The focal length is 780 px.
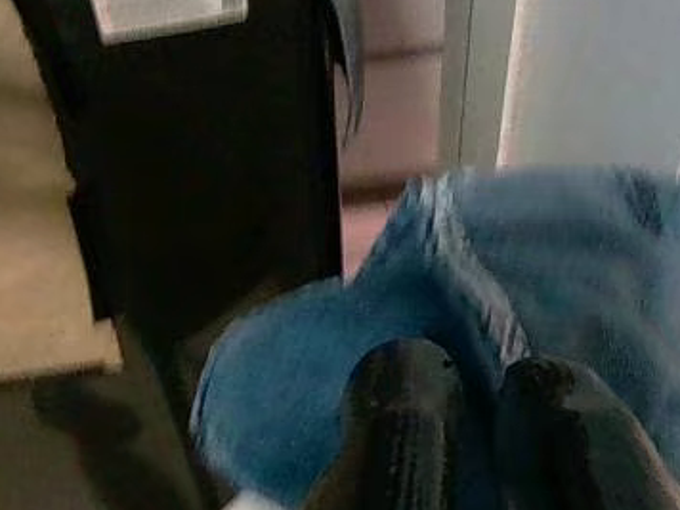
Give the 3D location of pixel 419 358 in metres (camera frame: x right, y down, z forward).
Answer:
(0.009, 0.012, 0.091)

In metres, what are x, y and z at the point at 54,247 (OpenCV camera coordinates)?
(-0.139, -0.003, 0.397)

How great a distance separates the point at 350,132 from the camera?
16.98 inches

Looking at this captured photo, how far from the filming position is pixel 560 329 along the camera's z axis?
0.149 meters

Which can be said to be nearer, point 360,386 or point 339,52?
point 360,386

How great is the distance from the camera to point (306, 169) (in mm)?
414

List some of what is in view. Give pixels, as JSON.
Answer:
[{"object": "jeans", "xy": [663, 295]}]

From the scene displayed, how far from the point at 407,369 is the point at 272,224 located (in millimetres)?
346

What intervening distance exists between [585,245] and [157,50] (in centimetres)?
22.9

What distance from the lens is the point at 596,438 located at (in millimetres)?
72

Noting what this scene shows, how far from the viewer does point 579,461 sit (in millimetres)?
69

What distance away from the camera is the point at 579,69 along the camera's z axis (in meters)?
0.251

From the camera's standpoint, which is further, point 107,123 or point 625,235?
point 107,123

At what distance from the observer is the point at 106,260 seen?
412 mm

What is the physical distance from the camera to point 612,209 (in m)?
0.190

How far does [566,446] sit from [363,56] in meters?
0.362
